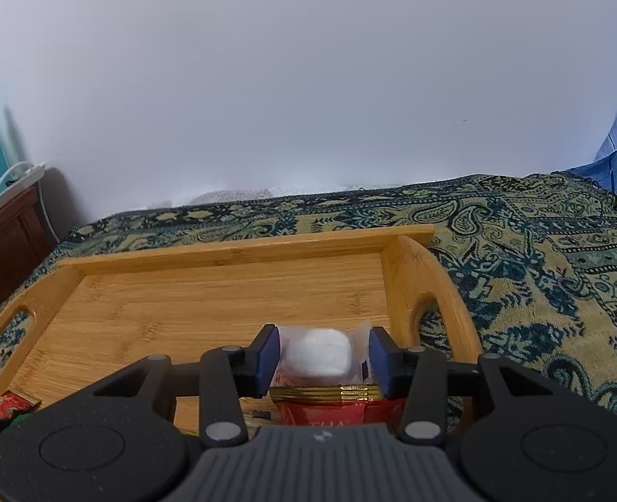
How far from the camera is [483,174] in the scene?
0.396 m

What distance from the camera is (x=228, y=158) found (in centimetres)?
46.8

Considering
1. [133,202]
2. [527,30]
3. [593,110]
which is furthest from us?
[133,202]

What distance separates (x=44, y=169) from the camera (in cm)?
47.5

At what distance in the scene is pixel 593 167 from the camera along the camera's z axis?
1.232 ft

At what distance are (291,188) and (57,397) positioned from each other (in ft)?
1.287

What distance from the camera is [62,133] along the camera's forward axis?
45.8 cm

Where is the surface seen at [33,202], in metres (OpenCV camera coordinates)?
(-0.470, -0.081, 0.439)

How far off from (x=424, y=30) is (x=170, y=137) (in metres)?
0.379

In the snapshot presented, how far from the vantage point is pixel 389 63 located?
376 mm

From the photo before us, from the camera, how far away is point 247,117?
1.422ft

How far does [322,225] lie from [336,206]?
0.141 ft

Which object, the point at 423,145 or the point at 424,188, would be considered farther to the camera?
the point at 423,145

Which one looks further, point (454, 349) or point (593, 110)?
point (593, 110)

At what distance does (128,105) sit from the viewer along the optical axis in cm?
43.0

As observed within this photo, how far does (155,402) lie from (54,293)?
0.299m

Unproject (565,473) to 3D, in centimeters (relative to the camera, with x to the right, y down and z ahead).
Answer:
(4.2, 3.7, 3.5)
